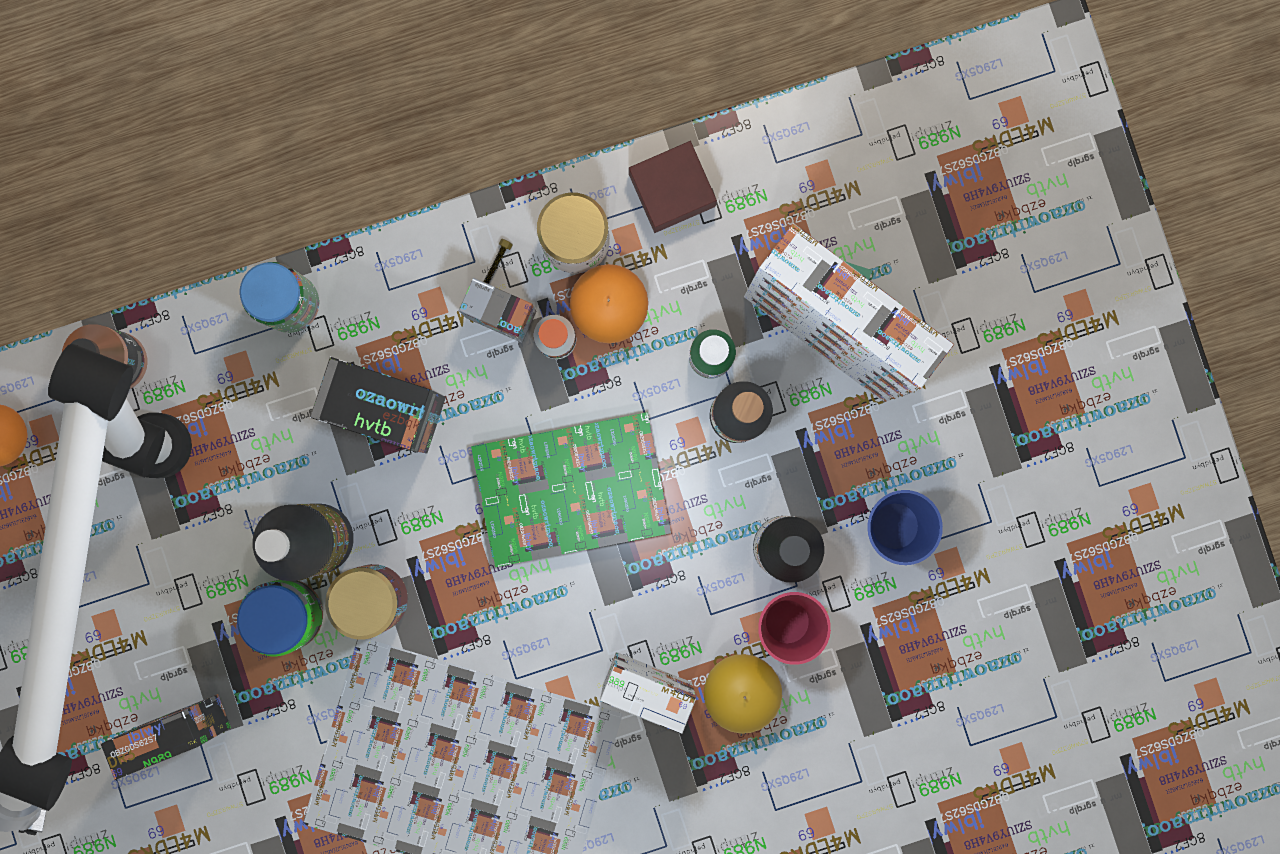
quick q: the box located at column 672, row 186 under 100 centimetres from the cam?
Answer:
no
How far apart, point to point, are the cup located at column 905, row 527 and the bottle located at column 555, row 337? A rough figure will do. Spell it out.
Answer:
forty-three centimetres
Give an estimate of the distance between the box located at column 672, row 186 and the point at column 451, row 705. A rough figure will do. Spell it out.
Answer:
sixty centimetres
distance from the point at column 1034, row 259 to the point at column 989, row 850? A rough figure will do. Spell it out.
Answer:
sixty-four centimetres
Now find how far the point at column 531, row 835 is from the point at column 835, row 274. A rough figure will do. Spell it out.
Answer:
seventy-two centimetres
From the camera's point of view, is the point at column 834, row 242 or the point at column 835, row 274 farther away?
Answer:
the point at column 834, row 242
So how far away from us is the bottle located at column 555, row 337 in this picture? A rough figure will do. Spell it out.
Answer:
two hundred twenty-five centimetres
